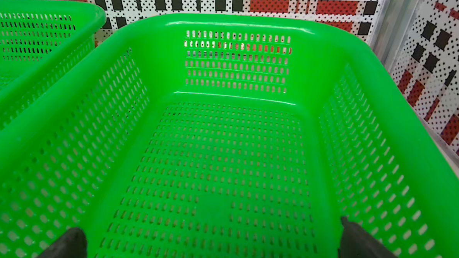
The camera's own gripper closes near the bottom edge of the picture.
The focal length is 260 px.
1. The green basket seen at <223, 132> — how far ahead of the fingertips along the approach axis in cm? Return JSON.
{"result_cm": 19.2}
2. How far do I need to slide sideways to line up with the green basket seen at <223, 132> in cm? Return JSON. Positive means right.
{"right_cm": 1.4}
